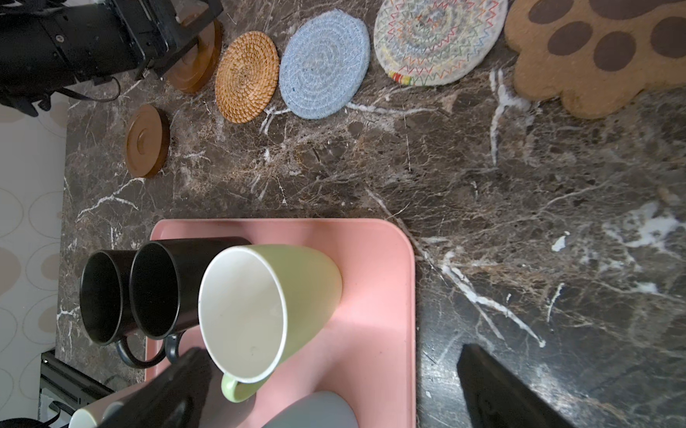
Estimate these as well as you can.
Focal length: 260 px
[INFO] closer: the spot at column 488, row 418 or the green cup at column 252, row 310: The spot at column 488, row 418.
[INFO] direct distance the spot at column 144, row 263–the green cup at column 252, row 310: 12.6 cm.
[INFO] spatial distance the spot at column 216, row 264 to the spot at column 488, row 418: 17.2 cm.
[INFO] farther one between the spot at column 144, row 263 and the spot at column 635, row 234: The spot at column 144, row 263.
